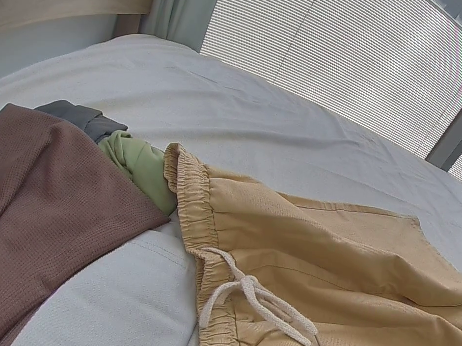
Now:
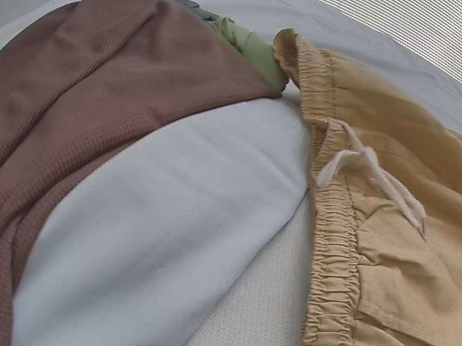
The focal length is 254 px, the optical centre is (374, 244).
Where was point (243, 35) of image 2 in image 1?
[134, 153]
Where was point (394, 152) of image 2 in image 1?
[285, 266]
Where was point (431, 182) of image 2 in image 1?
[326, 290]
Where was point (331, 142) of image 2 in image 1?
[211, 275]
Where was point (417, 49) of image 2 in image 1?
[346, 111]
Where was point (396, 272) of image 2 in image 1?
out of view
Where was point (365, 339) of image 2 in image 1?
out of view
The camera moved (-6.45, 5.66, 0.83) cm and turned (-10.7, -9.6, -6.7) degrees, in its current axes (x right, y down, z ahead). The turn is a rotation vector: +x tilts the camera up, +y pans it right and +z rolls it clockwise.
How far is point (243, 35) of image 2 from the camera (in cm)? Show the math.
Match in image 1: (134, 153)
Lens distortion: too large to triangulate
Estimated depth ≈ 19.1 cm
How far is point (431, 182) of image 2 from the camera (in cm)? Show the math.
Match in image 1: (326, 290)
Lens distortion: small
Without the rotation = (326, 290) rotated by (10.7, 9.6, 6.7) degrees = (367, 238)
Disparity in x = 367 - 431 = -64 px
Pixels from centre = 367 - 374 = -7 px
Depth = (focal length * move right - pixels from centre * move ahead) / disparity = (254 * (-6.45) - (-7) * 0.83) / (-64) = (-1638.3 - (-5.81)) / (-64) = -1632.49 / (-64) = 25.5 cm
